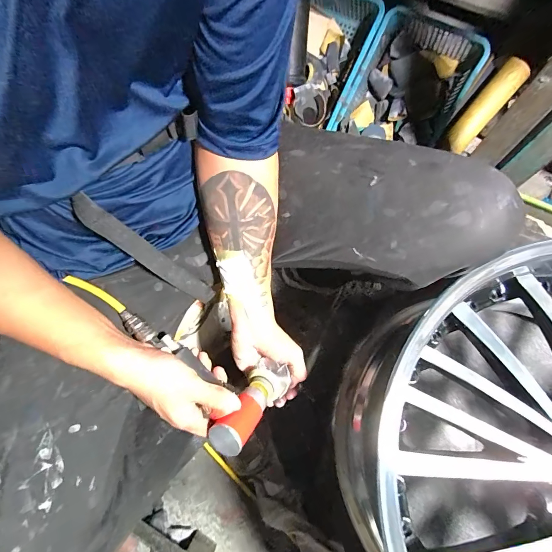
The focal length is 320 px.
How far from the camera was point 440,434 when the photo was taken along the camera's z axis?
534mm

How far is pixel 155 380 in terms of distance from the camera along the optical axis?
32.6 centimetres

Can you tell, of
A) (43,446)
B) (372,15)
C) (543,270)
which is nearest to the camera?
(43,446)

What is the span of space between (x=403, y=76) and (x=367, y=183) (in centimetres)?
59.0

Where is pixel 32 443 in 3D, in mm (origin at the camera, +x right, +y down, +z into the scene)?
(-236, 162, 310)

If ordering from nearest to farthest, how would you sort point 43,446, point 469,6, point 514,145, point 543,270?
point 43,446 → point 543,270 → point 514,145 → point 469,6

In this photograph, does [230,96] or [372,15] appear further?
[372,15]

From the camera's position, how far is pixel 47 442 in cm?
31.5

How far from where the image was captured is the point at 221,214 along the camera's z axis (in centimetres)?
36.0

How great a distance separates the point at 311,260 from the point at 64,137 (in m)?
0.29

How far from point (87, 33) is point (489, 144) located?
586mm

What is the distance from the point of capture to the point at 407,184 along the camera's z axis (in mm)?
315

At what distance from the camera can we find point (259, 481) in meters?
0.64

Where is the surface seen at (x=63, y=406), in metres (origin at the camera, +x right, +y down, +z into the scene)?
(-0.222, 0.136, 0.334)

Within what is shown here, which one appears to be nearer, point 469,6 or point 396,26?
point 396,26

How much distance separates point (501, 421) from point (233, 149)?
0.42 metres

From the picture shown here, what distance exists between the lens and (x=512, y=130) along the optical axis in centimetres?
50.0

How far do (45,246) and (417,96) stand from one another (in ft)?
2.63

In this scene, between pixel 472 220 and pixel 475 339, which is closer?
pixel 472 220

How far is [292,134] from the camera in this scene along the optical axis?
383mm

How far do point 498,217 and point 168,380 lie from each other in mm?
356

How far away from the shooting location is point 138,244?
1.175 feet

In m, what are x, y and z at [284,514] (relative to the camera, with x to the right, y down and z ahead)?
(0.016, 0.439, 0.590)
